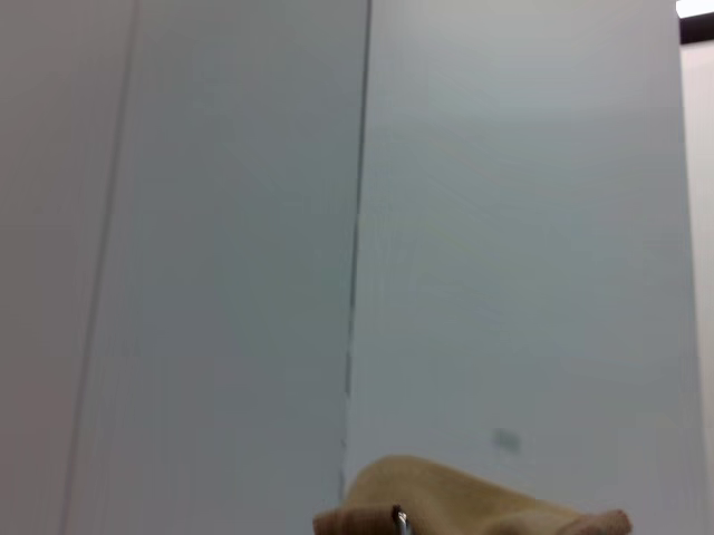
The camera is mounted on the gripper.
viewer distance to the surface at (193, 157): 26.4 in
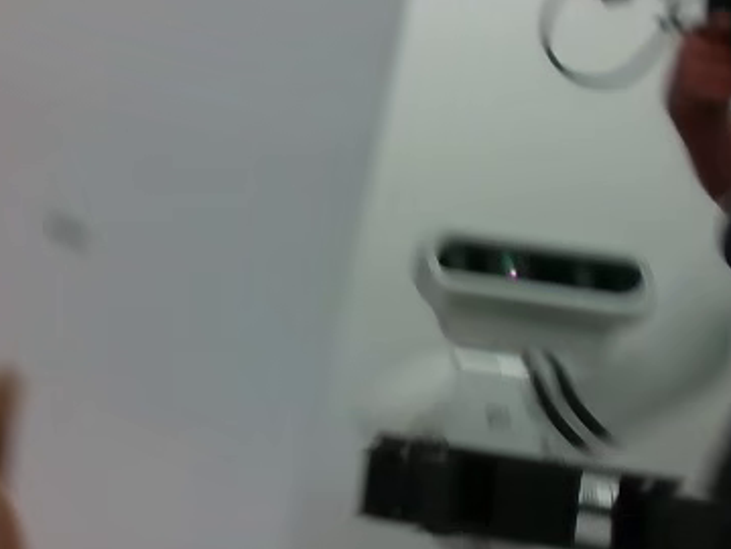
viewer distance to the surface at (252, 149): 35.5 in
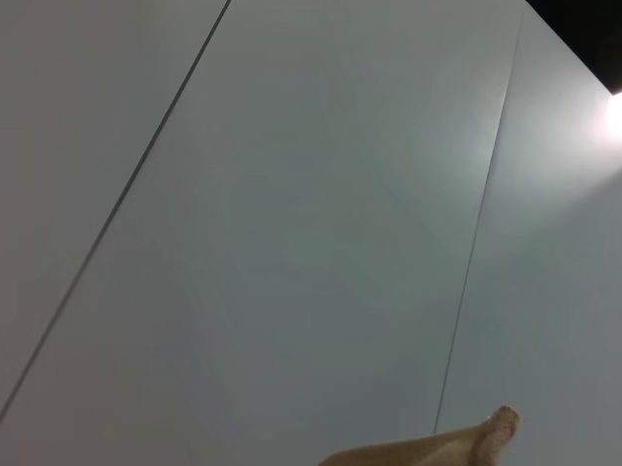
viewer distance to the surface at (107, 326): 19.5 in
